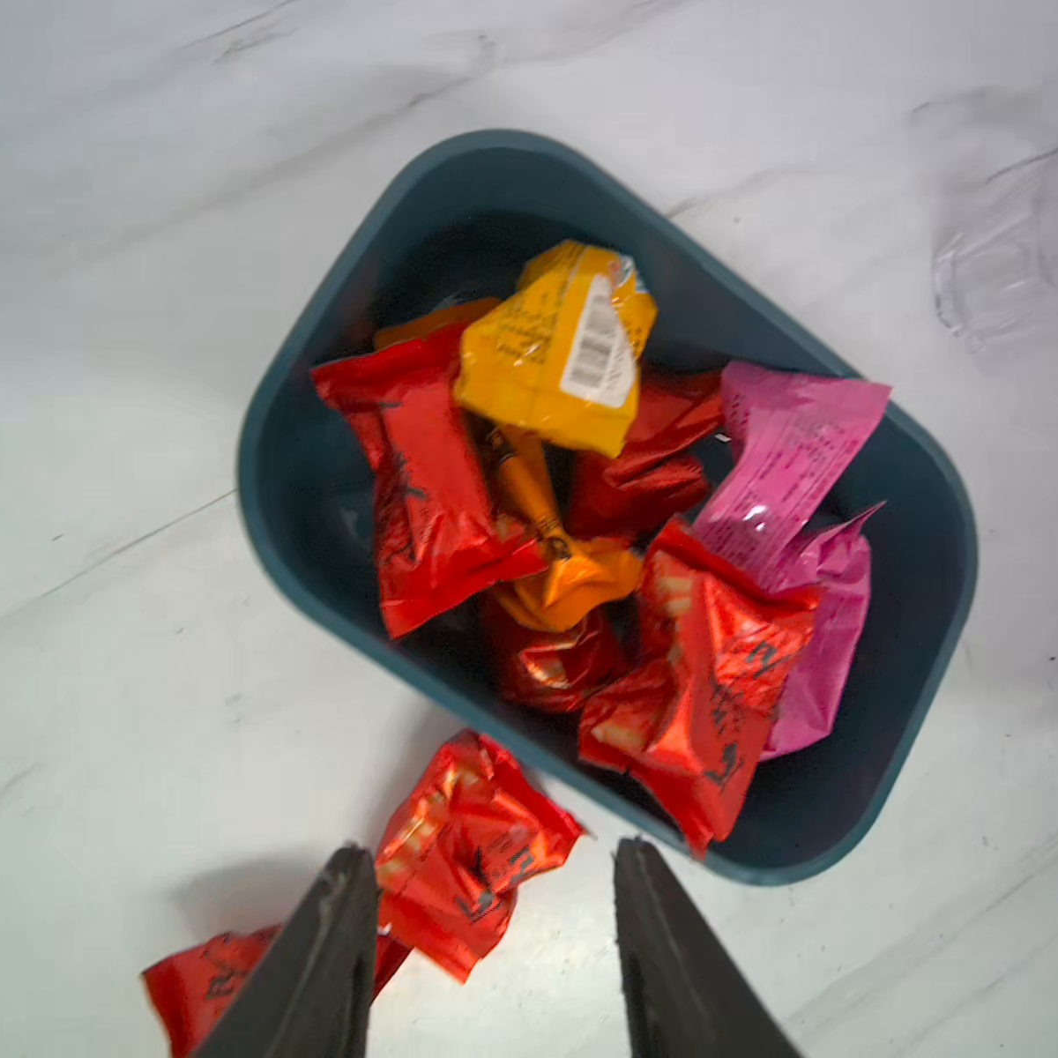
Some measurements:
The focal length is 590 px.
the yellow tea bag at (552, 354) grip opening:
4.9 cm
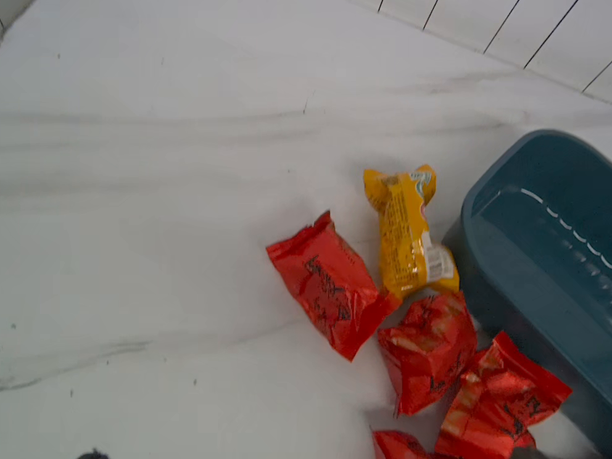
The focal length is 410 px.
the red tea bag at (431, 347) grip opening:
6.1 cm
